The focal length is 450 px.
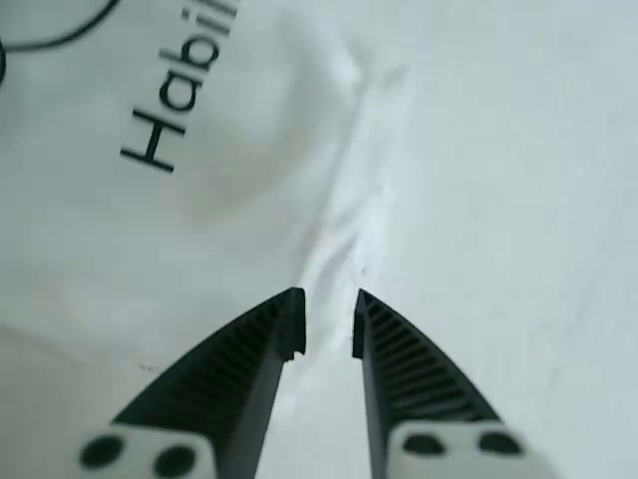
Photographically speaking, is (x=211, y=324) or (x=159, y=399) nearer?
(x=159, y=399)

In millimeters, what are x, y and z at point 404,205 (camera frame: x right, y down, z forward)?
(32, -15, 193)

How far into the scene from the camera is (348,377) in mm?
200

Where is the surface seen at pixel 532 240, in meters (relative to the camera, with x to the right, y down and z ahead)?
(0.089, 0.000, 0.198)

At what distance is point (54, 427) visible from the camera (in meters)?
0.193

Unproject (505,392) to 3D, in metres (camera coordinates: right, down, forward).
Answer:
(0.080, 0.069, 0.205)

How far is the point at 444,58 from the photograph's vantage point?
18.6cm

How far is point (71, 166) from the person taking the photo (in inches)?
7.19

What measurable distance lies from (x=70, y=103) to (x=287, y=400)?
153mm

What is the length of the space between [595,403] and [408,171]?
0.457ft

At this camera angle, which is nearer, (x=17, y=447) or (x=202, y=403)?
(x=202, y=403)

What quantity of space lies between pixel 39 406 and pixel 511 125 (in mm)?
234

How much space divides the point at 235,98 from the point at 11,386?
155 mm

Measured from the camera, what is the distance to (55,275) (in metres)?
0.186

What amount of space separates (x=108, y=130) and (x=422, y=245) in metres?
0.139

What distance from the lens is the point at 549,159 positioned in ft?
0.635

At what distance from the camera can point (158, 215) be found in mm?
187

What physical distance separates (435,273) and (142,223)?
12.6 cm

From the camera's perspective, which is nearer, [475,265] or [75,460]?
[75,460]

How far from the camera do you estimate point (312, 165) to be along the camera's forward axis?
0.619 ft

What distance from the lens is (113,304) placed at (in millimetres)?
190
